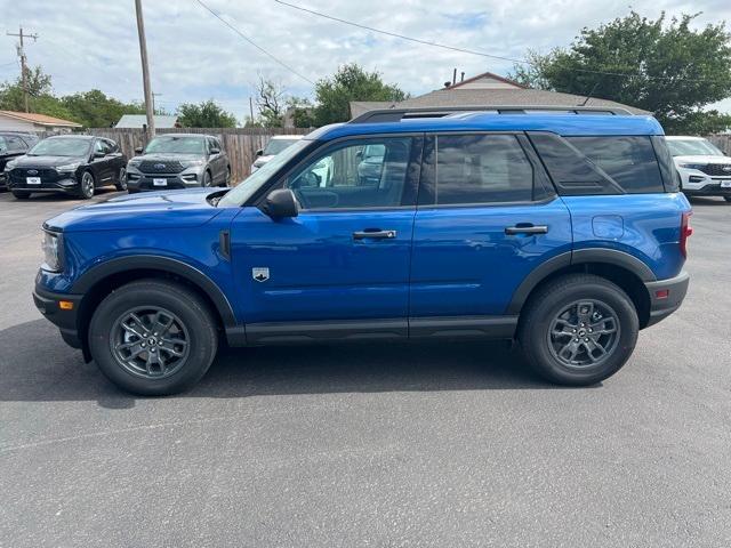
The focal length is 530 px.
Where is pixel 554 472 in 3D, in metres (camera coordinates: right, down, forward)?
(1.01, 1.06, 2.82)

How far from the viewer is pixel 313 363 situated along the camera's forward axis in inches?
166

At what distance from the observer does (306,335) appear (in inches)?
143

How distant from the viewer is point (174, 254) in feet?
11.3

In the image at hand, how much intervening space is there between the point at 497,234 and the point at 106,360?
2.78 m

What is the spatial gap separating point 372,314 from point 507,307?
0.96 meters

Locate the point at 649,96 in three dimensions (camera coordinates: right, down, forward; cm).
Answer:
(1654, -1035, 3069)

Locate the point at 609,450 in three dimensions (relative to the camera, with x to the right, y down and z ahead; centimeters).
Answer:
(140, 101, 302)

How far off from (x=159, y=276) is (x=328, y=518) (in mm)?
2027

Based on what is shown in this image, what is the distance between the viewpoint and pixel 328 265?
3.50 meters

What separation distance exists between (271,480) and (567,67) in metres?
34.3

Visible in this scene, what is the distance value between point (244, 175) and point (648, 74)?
2417cm

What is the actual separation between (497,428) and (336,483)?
1.10 m

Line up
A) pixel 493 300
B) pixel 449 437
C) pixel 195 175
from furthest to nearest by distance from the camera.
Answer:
pixel 195 175 > pixel 493 300 > pixel 449 437

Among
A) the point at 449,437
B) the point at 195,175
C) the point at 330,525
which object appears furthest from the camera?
the point at 195,175

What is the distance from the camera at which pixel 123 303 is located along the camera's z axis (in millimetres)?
3492

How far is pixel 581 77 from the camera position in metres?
31.0

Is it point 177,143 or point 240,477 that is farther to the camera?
point 177,143

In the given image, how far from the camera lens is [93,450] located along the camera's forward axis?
9.86 ft

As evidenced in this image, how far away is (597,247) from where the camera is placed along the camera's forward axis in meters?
3.64

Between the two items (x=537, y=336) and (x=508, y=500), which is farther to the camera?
(x=537, y=336)

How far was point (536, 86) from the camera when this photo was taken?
5306 centimetres

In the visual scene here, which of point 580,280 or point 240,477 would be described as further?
point 580,280
